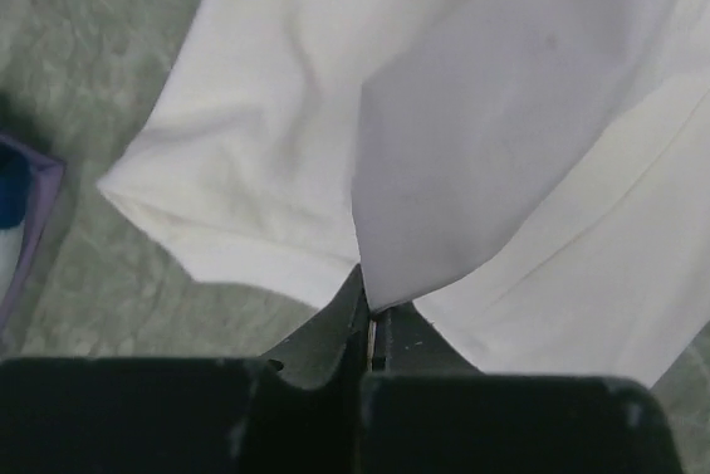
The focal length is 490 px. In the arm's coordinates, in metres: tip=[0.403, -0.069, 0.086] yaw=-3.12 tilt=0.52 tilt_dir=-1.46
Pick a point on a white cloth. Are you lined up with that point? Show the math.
White cloth: at (662, 16)
Spot straight below the gripper: (397, 199)
Offset right in the image ≈ 0.096 m
Offset up in the image ≈ 0.076 m
Image right, in the arm's axes = (cos(yaw), sin(yaw)) = (cos(-3.12), sin(-3.12)) = (-1.000, -0.022)
Image up, in the arm's axes = (-sin(yaw), cos(yaw)) = (0.022, -1.000)
Move = offset right * image right + offset up * image up = 0.096 * (-1.000, -0.022) + 0.076 * (0.022, -1.000) = (-0.094, -0.078) m
New position = tip + move = (0.403, -0.069) + (-0.094, -0.078) = (0.309, -0.147) m
Length of the move = sqrt((-0.094)^2 + (-0.078)^2) = 0.122 m
Lined up (within 0.02 m)? 0.122 >= 0.02, so no
